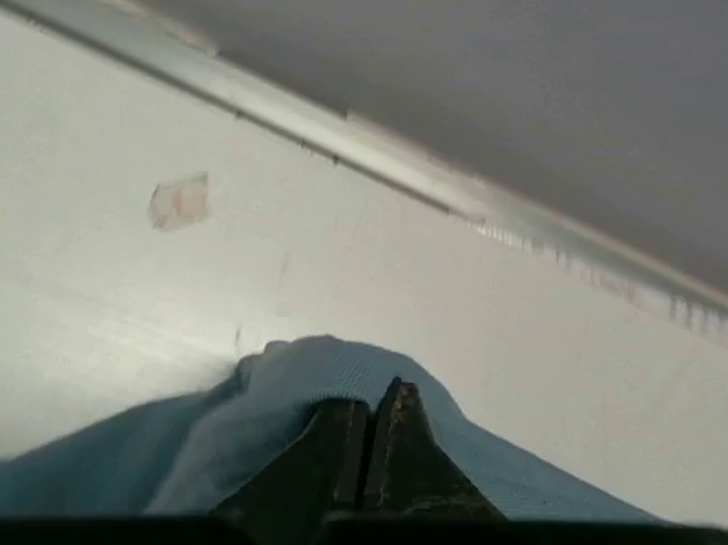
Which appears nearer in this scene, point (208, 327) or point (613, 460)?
point (208, 327)

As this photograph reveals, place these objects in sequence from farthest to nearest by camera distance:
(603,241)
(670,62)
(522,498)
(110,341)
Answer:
(603,241) > (522,498) > (110,341) > (670,62)

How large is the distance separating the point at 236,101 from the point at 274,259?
84 millimetres

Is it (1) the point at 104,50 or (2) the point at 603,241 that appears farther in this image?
(2) the point at 603,241

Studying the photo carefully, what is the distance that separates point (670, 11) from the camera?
0.26m

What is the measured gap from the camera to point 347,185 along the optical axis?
1.220ft

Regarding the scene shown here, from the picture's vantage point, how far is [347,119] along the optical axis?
1.285ft

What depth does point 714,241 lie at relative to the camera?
388mm

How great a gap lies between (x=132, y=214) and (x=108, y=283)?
0.112 ft

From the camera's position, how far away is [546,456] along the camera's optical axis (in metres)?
0.37

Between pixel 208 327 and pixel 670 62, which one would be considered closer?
pixel 670 62

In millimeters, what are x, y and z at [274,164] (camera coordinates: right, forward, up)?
(-44, 362, 53)

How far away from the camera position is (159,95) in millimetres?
354

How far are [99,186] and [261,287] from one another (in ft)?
0.28

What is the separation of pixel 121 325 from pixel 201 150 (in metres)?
0.09

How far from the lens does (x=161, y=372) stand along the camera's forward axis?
322 millimetres

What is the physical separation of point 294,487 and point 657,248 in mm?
379

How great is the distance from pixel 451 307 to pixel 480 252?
3.6cm

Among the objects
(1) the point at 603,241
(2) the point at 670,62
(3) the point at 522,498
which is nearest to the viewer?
(2) the point at 670,62

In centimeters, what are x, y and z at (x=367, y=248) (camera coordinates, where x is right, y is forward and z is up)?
(0.2, 36.7, 1.2)

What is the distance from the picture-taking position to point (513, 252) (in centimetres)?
39.3

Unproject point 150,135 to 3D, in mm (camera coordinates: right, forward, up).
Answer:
(-100, 347, 64)

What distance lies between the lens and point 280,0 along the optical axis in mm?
329
